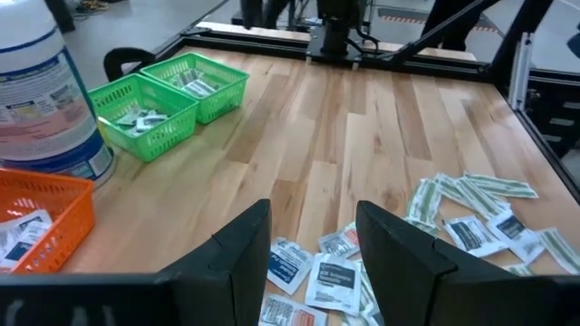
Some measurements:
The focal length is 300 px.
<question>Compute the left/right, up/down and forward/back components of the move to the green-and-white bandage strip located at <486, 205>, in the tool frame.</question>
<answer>24.2cm right; 12.2cm down; 24.3cm forward</answer>
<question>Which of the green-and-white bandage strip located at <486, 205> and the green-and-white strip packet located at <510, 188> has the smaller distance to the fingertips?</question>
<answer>the green-and-white bandage strip</answer>
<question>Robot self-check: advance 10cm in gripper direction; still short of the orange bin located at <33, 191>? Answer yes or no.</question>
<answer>yes</answer>
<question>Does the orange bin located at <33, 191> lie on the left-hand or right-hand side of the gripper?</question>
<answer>left</answer>
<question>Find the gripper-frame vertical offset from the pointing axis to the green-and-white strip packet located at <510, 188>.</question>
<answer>11.3cm down</answer>
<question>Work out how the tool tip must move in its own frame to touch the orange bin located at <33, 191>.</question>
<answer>29.8cm left; 8.1cm down; 19.6cm forward</answer>
